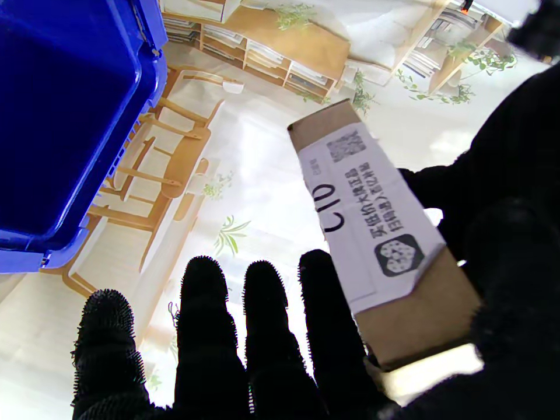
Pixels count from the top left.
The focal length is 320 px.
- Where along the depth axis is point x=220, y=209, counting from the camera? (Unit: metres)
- Looking through the camera, point x=220, y=209 is about 0.64m away.
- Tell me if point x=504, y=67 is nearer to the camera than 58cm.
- no
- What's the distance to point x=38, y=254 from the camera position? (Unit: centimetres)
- From where the picture was taken, point x=38, y=254 is about 23cm away.
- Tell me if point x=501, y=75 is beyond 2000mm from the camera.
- no
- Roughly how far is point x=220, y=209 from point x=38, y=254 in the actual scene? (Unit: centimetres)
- The straight-line distance between point x=220, y=209 and point x=38, y=254 is 41cm.
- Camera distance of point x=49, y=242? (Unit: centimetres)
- Point x=49, y=242 is at a depth of 25cm.
